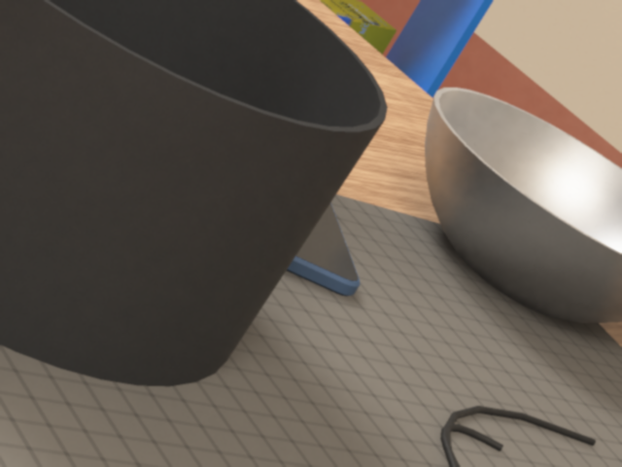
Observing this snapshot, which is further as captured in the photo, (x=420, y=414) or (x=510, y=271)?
(x=510, y=271)

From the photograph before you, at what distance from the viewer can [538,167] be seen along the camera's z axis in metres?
1.13

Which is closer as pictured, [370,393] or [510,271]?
[370,393]

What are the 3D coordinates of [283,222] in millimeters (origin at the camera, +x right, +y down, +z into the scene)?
(-10, -4, 717)

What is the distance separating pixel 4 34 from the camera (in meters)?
0.66

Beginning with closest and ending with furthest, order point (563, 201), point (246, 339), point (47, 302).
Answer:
point (47, 302), point (246, 339), point (563, 201)

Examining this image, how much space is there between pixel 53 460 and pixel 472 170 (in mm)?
395

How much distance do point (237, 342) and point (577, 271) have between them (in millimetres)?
264

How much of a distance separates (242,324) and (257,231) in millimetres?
57

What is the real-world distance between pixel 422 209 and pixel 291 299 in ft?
0.76

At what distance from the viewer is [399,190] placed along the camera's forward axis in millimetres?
1099

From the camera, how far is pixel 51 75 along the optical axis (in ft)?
2.16

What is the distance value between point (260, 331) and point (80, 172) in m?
0.18

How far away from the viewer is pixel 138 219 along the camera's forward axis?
0.68 meters

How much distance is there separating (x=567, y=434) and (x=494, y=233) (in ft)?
0.42

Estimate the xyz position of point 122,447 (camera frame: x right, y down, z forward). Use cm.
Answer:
(-6.3, 7.2, 67.8)

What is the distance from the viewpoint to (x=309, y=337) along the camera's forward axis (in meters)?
0.85

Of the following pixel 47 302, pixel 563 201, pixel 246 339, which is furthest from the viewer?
pixel 563 201

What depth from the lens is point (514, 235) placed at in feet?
3.24

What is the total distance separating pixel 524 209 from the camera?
0.98 meters

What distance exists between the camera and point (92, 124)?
0.66m

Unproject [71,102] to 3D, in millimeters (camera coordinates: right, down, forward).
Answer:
(-78, -43, 660)
